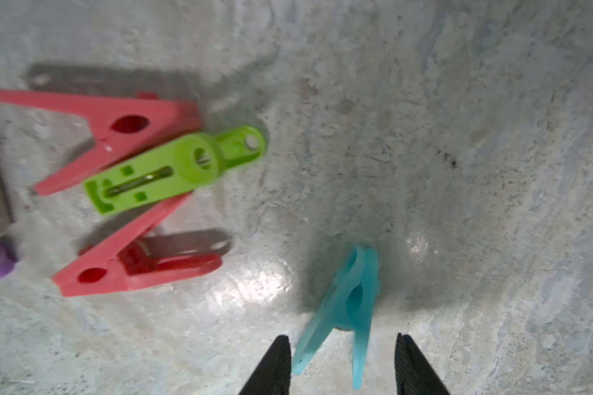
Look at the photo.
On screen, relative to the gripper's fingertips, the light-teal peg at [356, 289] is higher.
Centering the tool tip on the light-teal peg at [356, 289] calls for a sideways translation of 0.7 cm to the right.
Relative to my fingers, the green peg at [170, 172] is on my left.
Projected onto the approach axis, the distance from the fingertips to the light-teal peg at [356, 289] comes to 1.0 cm.
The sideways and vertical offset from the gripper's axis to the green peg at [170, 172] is 4.6 cm to the left and 6.2 cm up.
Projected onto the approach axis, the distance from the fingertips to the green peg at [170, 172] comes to 0.6 cm.
